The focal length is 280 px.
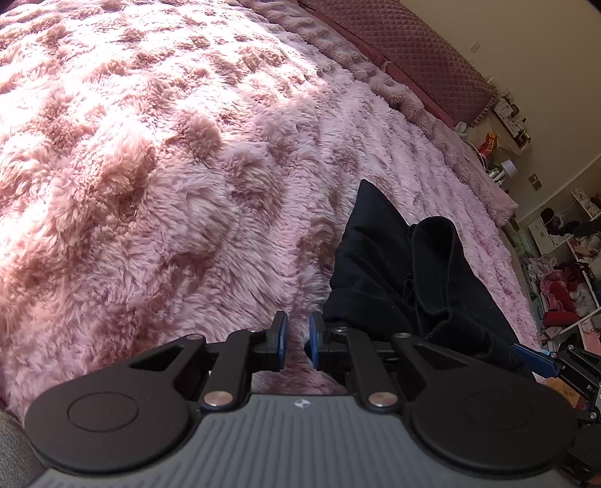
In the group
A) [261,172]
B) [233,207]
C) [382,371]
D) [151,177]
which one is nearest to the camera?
[382,371]

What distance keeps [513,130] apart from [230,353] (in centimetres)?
241.5

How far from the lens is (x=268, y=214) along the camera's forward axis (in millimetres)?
206

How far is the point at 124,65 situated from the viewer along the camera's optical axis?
0.628 ft

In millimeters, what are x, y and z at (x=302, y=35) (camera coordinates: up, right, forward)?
(651, 5, 669)

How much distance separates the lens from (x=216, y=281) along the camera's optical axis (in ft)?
0.496

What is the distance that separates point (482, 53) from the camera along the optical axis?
55.93 inches

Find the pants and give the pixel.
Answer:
[413, 282]

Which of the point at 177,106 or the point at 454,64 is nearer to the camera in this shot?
the point at 177,106

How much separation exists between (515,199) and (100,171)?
291.6cm

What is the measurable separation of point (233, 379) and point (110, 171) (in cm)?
14.8

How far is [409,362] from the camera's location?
76mm

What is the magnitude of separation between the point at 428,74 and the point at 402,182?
1.751 meters

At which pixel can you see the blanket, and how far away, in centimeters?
[169,149], 17.8 centimeters

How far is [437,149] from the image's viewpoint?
675 millimetres

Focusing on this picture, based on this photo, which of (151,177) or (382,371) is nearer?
(382,371)

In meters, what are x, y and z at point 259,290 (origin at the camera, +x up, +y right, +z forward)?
(-0.025, -0.025, 0.165)

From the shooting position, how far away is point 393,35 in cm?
142.8

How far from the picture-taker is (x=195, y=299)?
139 mm
